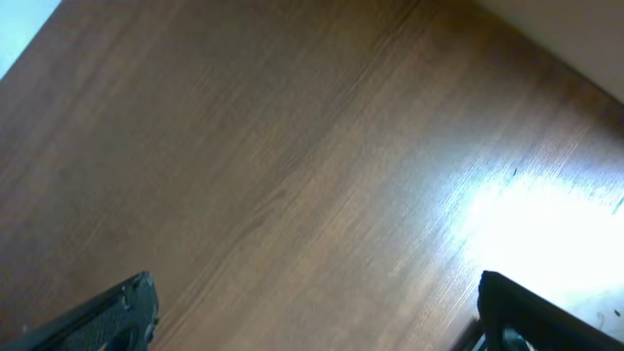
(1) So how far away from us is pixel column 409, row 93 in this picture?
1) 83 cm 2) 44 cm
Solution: 2)
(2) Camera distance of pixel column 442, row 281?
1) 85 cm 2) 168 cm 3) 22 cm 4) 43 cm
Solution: 4)
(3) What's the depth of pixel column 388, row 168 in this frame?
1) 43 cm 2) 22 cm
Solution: 1)
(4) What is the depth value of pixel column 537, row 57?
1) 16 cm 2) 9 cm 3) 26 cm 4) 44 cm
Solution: 4)
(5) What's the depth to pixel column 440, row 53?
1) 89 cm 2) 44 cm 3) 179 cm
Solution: 2)
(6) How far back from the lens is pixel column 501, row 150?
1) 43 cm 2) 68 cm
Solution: 1)
